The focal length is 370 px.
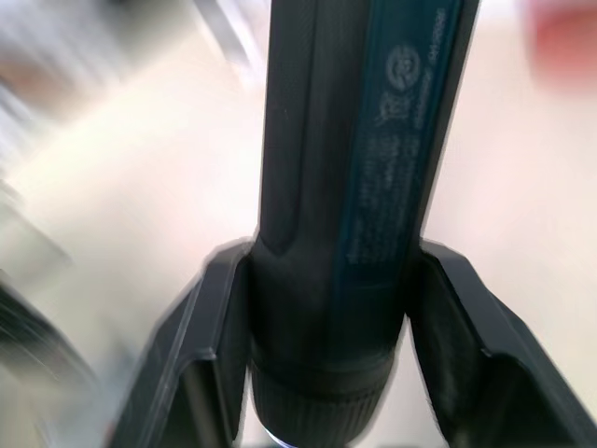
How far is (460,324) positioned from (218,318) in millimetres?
41

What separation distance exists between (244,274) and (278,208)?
0.059ft

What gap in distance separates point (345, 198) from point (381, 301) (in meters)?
0.02

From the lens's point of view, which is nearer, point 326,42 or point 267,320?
point 326,42

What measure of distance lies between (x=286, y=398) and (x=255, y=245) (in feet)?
0.12

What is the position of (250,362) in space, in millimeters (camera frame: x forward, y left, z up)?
(87, 12, -34)

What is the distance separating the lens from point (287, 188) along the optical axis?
66mm

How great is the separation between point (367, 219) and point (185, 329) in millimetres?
36

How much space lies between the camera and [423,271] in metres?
0.08

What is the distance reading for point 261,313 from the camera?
0.08 metres

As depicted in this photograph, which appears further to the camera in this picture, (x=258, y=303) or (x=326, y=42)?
(x=258, y=303)

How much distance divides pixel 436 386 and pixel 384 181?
41mm

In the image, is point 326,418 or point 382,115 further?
point 326,418

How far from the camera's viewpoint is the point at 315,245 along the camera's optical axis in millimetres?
66

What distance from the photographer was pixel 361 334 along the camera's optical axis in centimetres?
7.6

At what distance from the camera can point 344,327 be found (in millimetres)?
73

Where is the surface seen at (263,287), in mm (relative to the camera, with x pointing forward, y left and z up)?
(77, 8, -14)

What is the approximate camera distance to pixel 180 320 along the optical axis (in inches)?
2.45

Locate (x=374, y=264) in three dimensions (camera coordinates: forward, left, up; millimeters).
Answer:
(68, -14, -8)

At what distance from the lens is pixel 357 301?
0.07 metres

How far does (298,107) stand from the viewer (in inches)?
2.42
